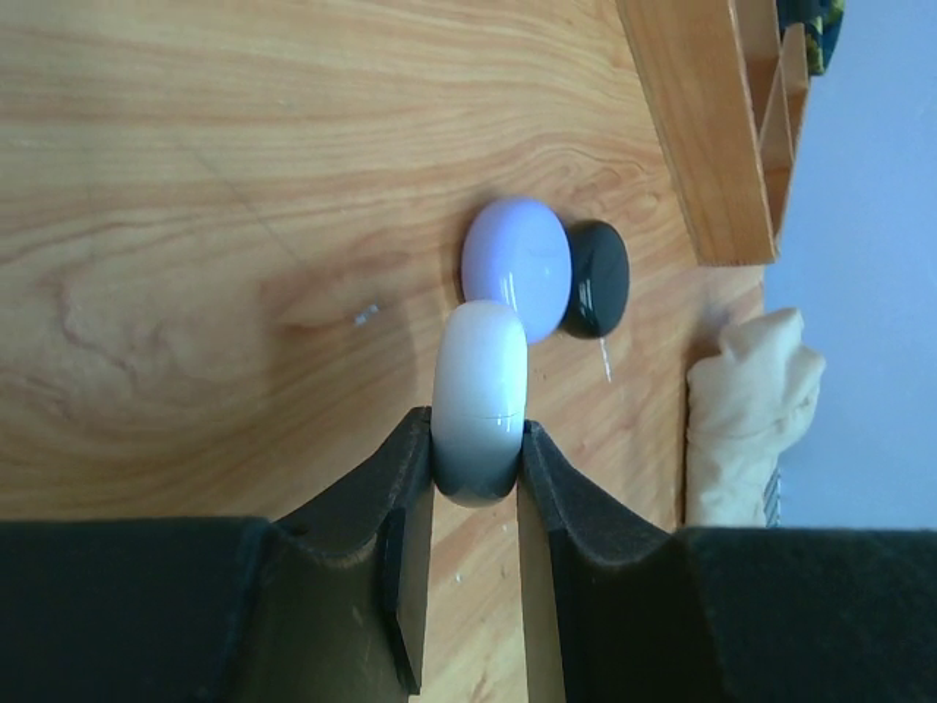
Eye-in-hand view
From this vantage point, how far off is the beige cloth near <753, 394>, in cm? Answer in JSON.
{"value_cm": 36.4}
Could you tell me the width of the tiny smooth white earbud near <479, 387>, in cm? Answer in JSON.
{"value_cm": 1.9}
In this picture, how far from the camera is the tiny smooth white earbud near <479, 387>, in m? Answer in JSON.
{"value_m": 0.116}
